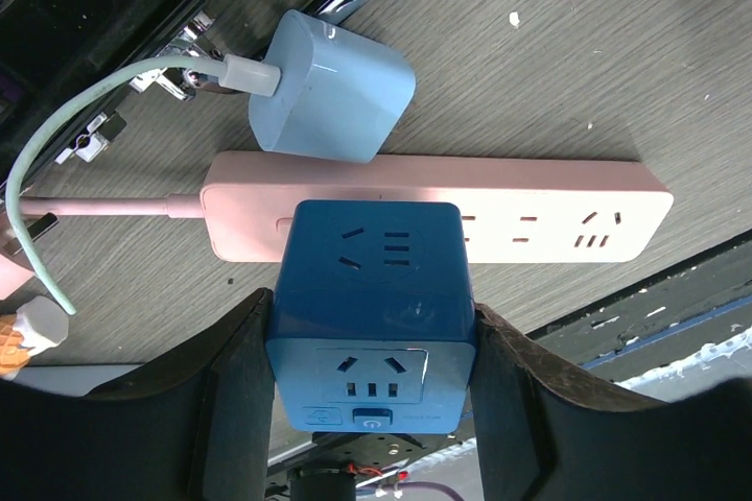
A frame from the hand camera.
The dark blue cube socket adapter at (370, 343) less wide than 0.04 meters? No
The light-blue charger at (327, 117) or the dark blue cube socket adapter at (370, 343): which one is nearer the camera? The dark blue cube socket adapter, by the look of it.
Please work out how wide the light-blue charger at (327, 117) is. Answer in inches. That'd be about 1.7 inches.
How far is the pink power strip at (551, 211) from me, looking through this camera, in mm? Depth: 196 millimeters.
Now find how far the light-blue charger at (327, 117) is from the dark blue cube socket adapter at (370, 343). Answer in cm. About 7.5 centimeters apart.
